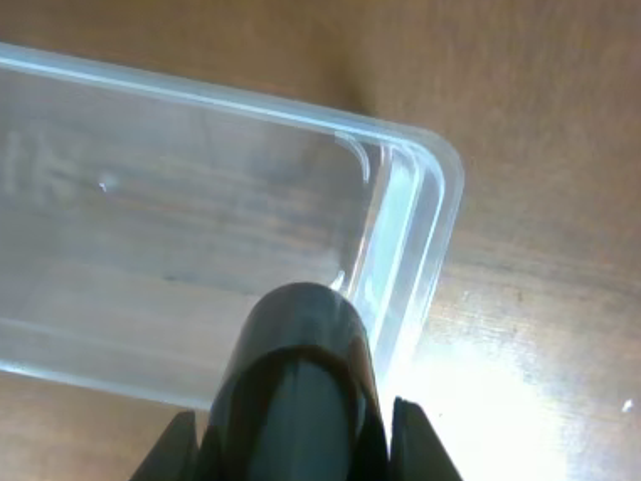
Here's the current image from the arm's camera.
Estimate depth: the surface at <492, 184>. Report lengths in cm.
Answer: 30.9 cm
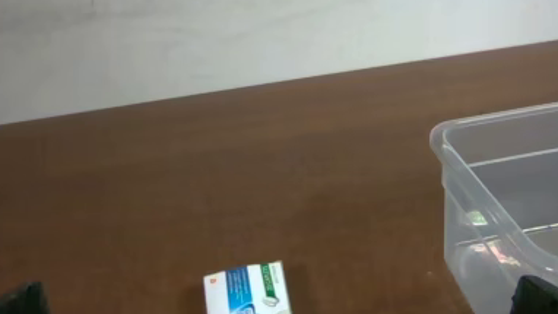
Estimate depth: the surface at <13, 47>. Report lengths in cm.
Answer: 55.3 cm
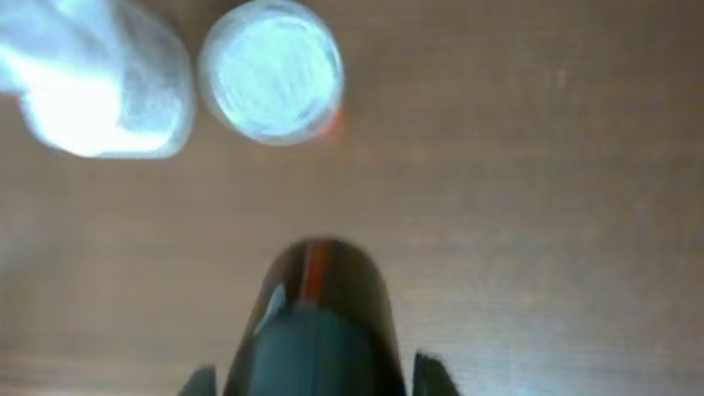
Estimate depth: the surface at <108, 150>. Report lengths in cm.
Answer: 20.3 cm
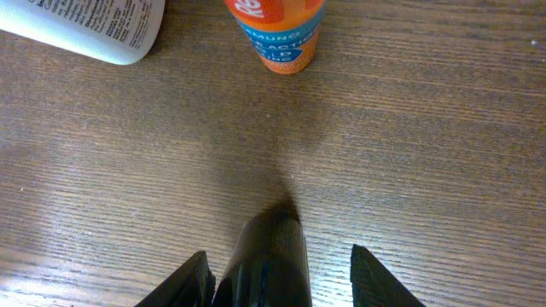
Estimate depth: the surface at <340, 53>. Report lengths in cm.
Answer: 13.0 cm
